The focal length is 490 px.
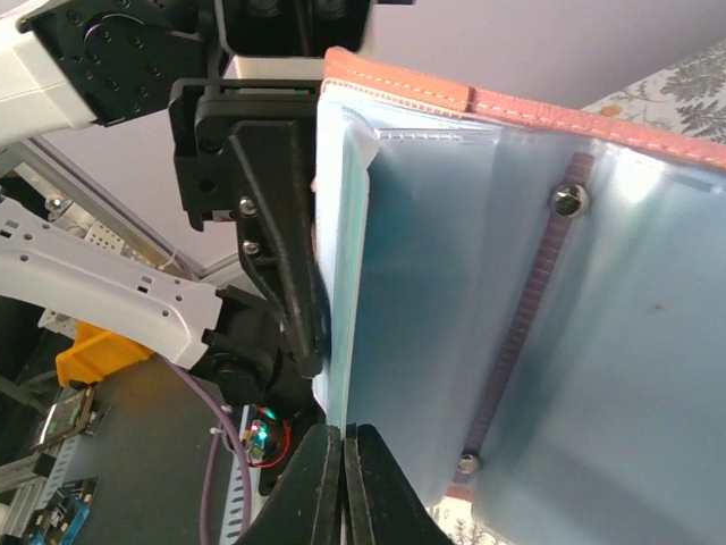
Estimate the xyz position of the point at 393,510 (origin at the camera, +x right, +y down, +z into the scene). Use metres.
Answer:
(0.004, 0.029, 0.060)

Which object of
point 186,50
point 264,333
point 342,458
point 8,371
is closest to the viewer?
point 342,458

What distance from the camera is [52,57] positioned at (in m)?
0.225

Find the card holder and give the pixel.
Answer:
[651,341]

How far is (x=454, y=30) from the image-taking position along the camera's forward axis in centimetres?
54.5

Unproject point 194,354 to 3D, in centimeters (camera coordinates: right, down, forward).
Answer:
(-14.4, 7.0, 40.8)

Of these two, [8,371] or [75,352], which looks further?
[8,371]

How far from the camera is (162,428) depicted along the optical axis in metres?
0.617

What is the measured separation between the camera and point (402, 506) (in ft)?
0.200

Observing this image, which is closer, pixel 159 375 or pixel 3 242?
pixel 3 242

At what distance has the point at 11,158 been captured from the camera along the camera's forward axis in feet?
2.021

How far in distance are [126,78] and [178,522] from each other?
0.463 meters

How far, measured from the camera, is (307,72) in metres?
0.163

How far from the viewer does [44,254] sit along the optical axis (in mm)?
357

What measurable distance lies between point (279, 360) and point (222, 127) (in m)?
0.338

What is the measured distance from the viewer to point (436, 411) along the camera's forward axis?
0.377 ft

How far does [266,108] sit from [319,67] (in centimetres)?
2.3

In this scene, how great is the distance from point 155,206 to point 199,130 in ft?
2.048
